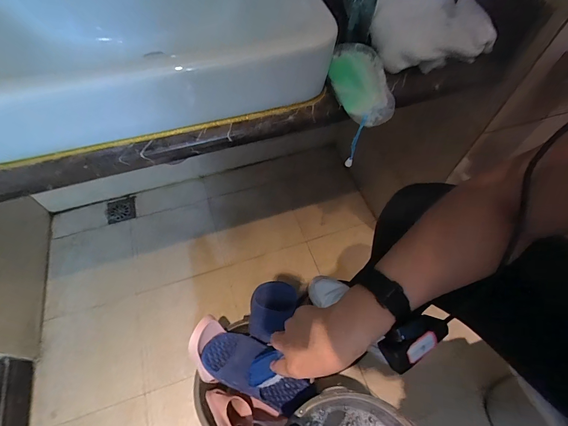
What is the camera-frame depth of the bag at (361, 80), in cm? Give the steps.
Edges: (346, 43), (374, 126)
Actual size across the line of sight ≈ 13.6 cm
Apparent size = sqrt((374 - 346)^2 + (126 - 43)^2) = 88 px
Focal length ≈ 300 px
Distance = focal length * actual size / apparent size = 300 * 13.6 / 88 = 46.4 cm
